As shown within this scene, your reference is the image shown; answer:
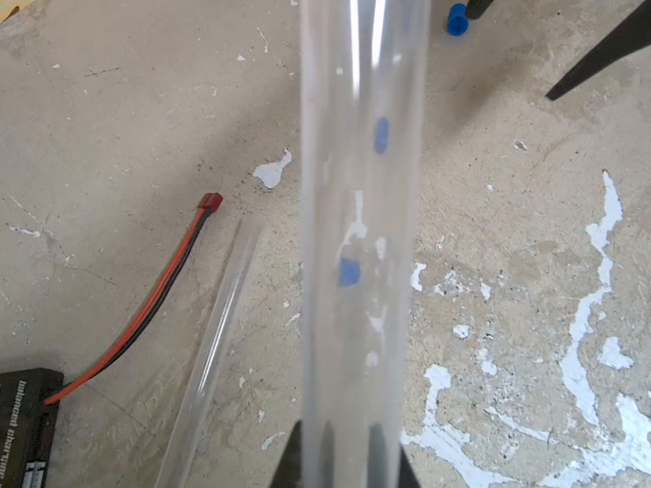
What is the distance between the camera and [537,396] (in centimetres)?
21.2

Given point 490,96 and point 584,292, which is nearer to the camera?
point 584,292

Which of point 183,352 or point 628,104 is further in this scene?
point 628,104

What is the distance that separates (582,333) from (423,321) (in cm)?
8.5

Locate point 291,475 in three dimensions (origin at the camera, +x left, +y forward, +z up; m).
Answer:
(0.005, 0.072, -0.036)

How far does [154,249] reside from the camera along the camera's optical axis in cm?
27.4

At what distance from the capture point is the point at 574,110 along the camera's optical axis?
0.891 feet

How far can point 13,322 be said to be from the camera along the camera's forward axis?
26.6 centimetres

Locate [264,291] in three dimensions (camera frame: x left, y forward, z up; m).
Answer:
(0.036, 0.252, -0.026)

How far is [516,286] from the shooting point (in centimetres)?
23.4

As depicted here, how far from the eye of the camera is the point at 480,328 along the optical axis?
22.8 cm

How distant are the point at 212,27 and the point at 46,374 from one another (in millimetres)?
272

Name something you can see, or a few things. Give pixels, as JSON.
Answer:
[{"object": "clear test tube", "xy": [359, 44]}]

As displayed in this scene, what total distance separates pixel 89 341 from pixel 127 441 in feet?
0.199

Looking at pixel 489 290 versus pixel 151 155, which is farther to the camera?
pixel 151 155

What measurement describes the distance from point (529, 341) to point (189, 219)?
0.718 ft

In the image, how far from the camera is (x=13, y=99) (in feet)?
1.135

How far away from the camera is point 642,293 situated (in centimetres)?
22.3
